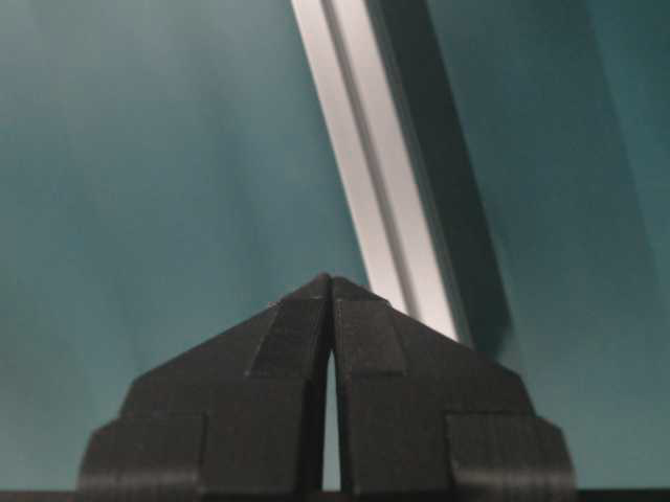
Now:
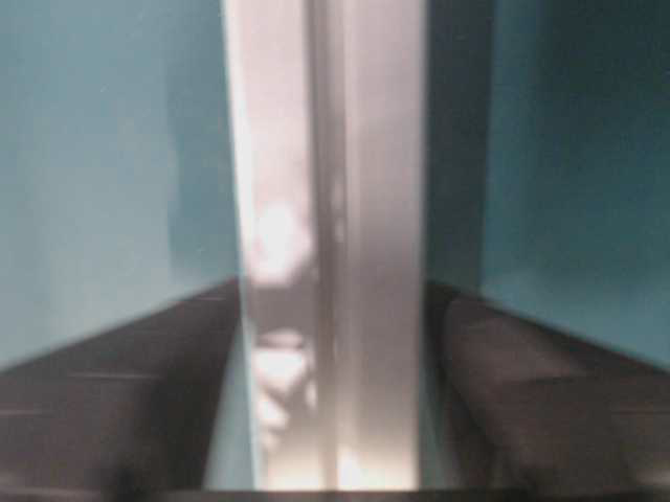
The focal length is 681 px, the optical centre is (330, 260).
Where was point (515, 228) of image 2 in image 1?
[485, 152]
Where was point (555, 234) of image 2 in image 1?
[506, 150]
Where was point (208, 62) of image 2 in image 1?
[320, 118]
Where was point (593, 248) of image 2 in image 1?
[528, 151]
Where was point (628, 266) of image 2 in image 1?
[551, 154]
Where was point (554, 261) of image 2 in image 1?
[511, 164]
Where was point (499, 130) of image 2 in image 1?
[460, 107]
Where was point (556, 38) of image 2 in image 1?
[472, 57]
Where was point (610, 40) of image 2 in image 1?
[497, 50]
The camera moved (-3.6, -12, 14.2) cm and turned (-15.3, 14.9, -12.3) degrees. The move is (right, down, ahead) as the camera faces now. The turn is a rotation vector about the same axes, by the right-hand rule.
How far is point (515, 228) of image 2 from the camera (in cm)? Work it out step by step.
In image 1: (485, 152)
Lens distortion: small
With the camera's turn undone = (485, 152) rotated by (15.3, -14.9, 12.3) degrees = (351, -21)
Shift in y = -21 - 228 = -249 px
Pixels from centre = -21 - 260 = -281 px
Depth = (focal length * move down - pixels from centre * move ahead) / shift = (681 * (-12) - (-281) * 14.2) / (-249) = (-8172 - (-3990.2)) / (-249) = -4181.8 / (-249) = 16.8 cm
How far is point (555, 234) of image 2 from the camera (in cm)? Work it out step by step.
In image 1: (506, 150)
Lens distortion: small
With the camera's turn undone = (506, 150) rotated by (15.3, -14.9, 12.3) degrees = (372, -17)
Shift in y = -17 - 234 = -251 px
Pixels from centre = -17 - 260 = -277 px
Depth = (focal length * move down - pixels from centre * move ahead) / shift = (681 * (-12) - (-277) * 14.2) / (-251) = (-8172 - (-3933.4)) / (-251) = -4238.6 / (-251) = 16.9 cm
